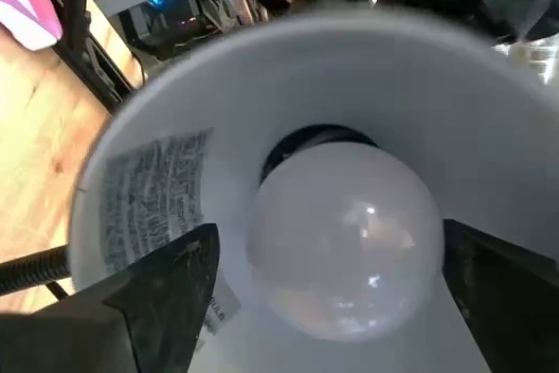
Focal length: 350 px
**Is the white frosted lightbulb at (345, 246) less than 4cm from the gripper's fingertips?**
Yes

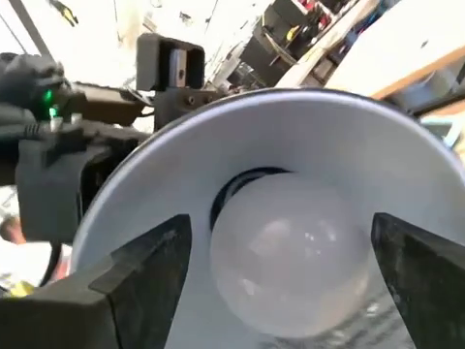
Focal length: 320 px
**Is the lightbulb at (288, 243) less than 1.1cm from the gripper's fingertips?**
No

